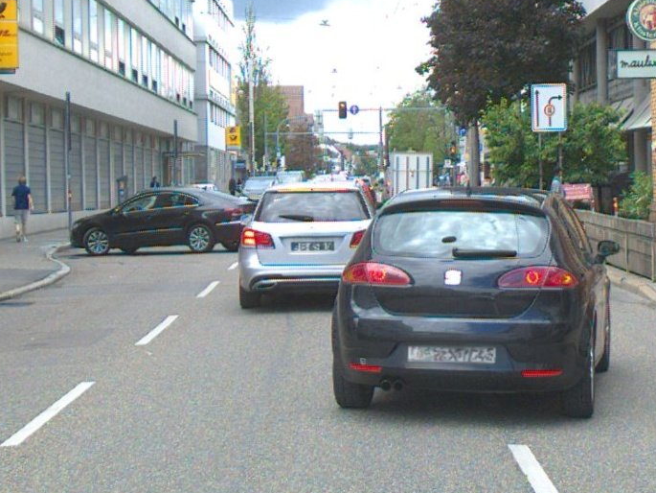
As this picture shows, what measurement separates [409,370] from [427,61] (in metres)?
59.0

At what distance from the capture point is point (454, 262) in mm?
9517

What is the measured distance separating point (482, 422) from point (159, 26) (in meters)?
66.3

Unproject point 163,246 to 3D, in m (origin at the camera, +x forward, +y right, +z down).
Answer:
(35.12, -3.70, -0.01)

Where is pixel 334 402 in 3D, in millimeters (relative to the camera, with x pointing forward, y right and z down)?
(10229, 46, 972)

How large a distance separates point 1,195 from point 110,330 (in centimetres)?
2842

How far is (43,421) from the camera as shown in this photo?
10551mm

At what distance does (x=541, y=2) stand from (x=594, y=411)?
126 feet

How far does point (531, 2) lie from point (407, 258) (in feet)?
125

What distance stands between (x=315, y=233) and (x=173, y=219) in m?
17.3

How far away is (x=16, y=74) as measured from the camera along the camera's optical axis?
139 feet

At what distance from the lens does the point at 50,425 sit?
1031 cm

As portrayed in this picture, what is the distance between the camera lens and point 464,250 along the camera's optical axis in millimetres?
9888

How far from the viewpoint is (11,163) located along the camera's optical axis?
45949 mm

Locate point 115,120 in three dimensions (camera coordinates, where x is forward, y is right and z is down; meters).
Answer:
(62.99, -8.61, -4.87)

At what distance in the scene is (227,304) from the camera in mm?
19918

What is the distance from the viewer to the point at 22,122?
47633 millimetres

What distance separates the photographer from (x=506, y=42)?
4716 cm
